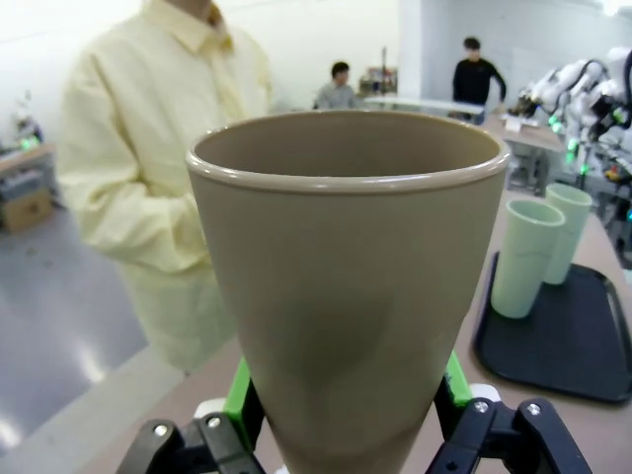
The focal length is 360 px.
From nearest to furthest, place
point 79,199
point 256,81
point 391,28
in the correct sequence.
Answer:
point 79,199 → point 256,81 → point 391,28

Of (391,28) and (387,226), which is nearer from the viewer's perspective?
(387,226)

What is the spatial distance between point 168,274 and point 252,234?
0.578 m

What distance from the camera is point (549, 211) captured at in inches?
17.06

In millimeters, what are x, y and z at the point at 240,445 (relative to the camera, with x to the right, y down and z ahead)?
(-20, 58, 91)

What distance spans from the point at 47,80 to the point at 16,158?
3.943 feet

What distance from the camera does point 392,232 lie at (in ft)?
0.208

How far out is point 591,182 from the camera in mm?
1691

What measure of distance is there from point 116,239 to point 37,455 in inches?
47.94

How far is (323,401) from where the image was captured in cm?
9.5

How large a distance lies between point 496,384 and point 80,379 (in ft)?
5.517

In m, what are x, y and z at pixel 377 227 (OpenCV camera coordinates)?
(0.012, -0.003, 0.063)

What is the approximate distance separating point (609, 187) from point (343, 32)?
11.167 ft

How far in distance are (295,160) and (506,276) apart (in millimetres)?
429

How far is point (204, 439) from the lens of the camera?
94 mm

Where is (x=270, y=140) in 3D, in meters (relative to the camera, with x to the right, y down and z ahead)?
(-0.014, -0.037, 0.123)

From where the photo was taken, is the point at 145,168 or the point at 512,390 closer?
the point at 512,390

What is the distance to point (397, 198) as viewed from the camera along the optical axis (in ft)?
0.197

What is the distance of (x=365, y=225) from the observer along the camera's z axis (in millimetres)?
62

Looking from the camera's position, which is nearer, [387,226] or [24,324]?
[387,226]

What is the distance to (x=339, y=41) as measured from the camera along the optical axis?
3864 millimetres

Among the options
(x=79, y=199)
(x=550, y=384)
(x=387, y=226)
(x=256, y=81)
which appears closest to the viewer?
(x=387, y=226)

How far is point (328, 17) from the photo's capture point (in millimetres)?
3761
